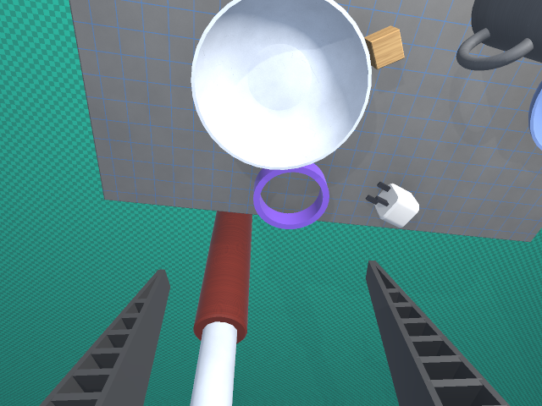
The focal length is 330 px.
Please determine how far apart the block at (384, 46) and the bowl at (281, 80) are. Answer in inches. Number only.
4.0
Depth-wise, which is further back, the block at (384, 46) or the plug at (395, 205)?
plug
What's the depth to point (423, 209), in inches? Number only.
17.3
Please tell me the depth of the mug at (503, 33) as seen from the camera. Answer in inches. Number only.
10.8
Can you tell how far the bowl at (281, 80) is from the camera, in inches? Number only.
13.3
